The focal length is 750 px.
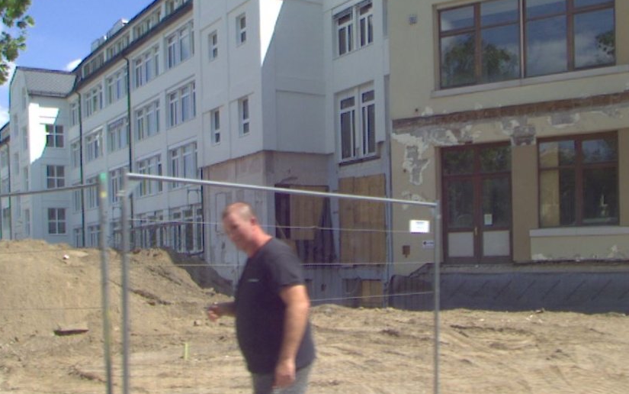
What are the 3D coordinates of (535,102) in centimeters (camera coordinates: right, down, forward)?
(633, -257, 2208)

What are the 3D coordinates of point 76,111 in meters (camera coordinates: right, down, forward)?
(-23.36, -8.00, 73.50)

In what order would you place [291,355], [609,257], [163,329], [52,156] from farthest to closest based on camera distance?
[52,156] → [609,257] → [163,329] → [291,355]

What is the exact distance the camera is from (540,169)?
22.2m

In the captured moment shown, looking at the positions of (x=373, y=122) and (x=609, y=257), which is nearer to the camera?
(x=609, y=257)

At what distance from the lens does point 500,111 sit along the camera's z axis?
22.7 metres

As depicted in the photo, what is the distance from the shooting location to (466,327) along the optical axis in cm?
1397

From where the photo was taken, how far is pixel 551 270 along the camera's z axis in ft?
71.3

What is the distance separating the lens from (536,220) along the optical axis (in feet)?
72.1

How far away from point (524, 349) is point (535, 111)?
1183cm

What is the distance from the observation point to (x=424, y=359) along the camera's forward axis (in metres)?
10.6

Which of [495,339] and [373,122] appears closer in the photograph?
[495,339]

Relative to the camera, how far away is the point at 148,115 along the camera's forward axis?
189ft

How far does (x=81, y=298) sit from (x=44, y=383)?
626 centimetres

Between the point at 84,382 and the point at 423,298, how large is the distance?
15552 mm

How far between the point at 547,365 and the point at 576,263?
11.8 m

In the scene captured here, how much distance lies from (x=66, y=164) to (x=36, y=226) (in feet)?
21.7

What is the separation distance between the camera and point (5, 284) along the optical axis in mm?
14287

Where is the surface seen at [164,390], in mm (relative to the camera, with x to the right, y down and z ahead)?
(-1723, 2121, 8354)

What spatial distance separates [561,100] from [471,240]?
4671 mm

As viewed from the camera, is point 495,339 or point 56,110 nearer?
point 495,339

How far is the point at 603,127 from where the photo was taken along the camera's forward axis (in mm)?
21211

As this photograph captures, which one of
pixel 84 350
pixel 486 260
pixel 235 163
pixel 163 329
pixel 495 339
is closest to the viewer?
pixel 84 350
